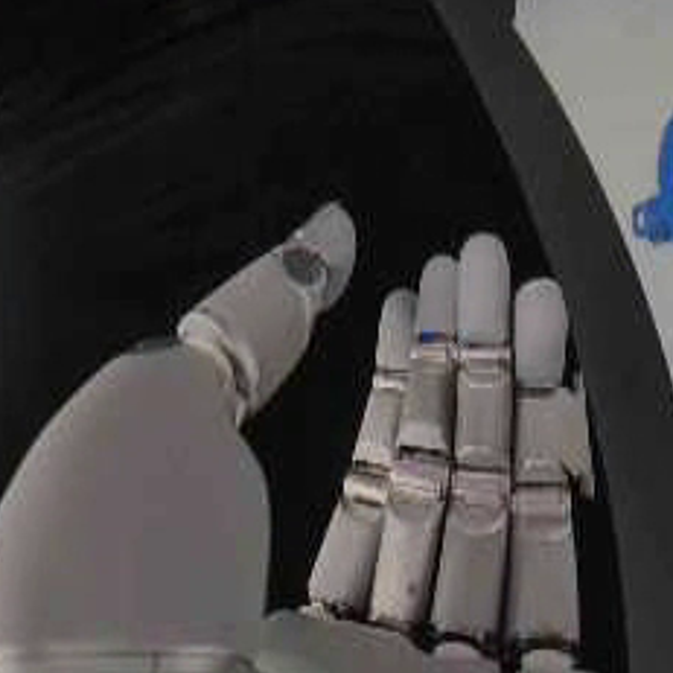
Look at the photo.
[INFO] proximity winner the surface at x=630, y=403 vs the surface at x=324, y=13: the surface at x=630, y=403
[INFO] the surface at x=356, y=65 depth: 87.4 centimeters
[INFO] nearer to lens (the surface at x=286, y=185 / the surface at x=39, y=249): the surface at x=286, y=185
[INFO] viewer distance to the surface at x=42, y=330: 78.7 centimeters
